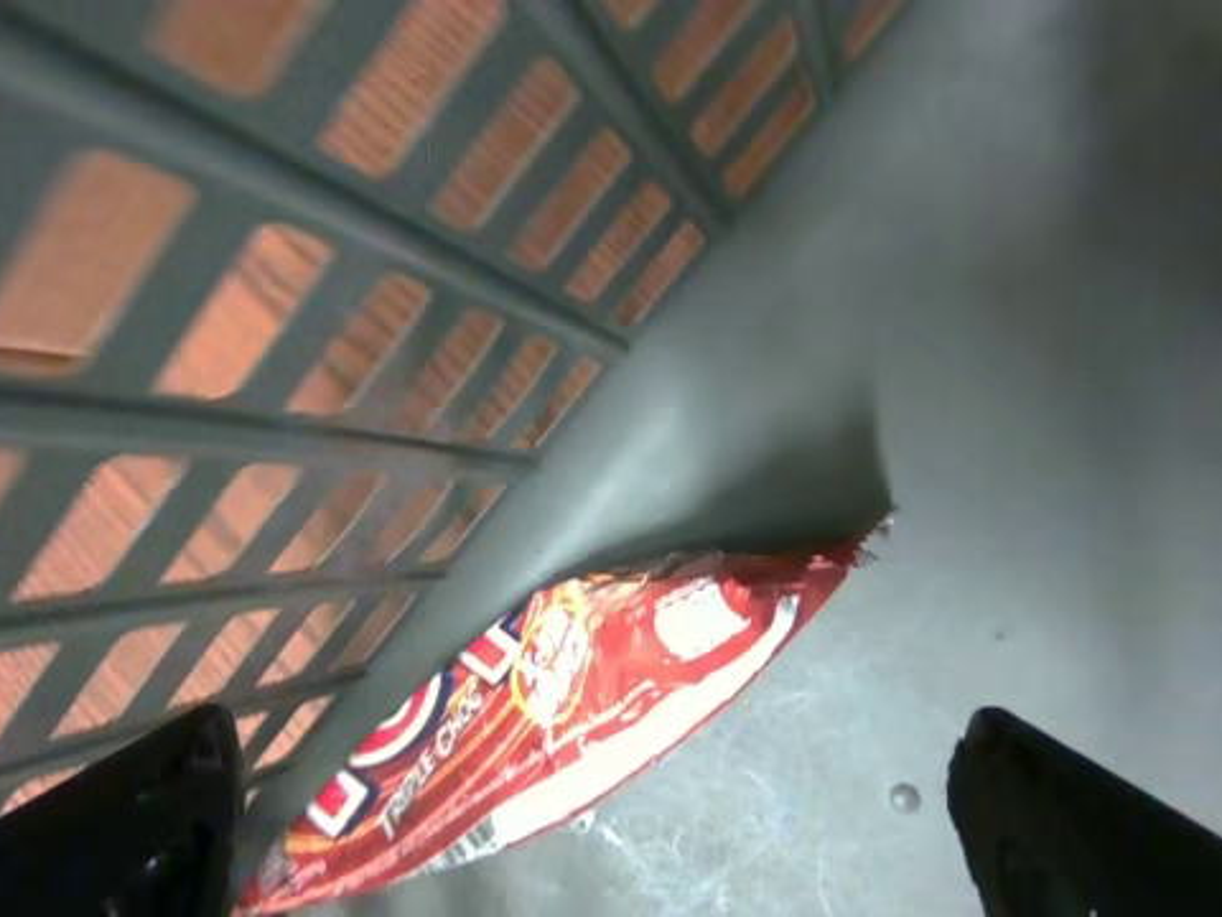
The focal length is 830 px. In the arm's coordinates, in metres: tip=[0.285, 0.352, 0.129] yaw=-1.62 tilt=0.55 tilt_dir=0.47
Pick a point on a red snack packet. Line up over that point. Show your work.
Red snack packet: pixel (596, 676)
Going straight down, the gripper lands at: (694, 639)
Gap right in the picture ≈ -0.025 m
Gap up in the picture ≈ -0.013 m
Picture right, in the arm's axes = (cos(yaw), sin(yaw)) = (cos(-1.62), sin(-1.62)) = (-0.049, -0.999)
Picture up, in the arm's axes = (-sin(yaw), cos(yaw)) = (0.999, -0.049)
Move = gap right × picture right + gap up × picture up = -0.025 × (-0.049, -0.999) + (-0.013) × (0.999, -0.049) = (-0.012, 0.026) m
Goal = tip + move = (0.285, 0.352) + (-0.012, 0.026) = (0.273, 0.378) m
Distance to move = √((-0.012)² + 0.026²) = 0.029 m
Lined up before moving (within 0.02 m)? 0.029 ≥ 0.02, so no
